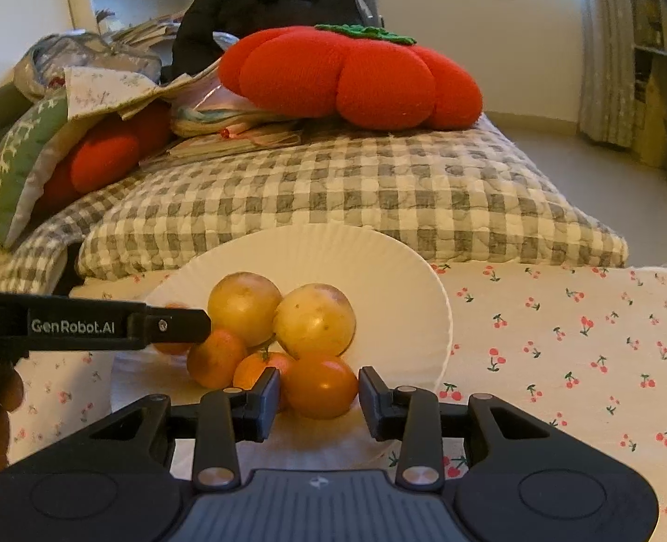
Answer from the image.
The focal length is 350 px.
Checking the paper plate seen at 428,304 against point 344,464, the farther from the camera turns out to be the paper plate seen at 428,304.
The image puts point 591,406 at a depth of 0.160 m.
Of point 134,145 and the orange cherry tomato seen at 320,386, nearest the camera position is the orange cherry tomato seen at 320,386.
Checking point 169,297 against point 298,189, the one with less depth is point 169,297.
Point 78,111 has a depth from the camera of 0.386 m.
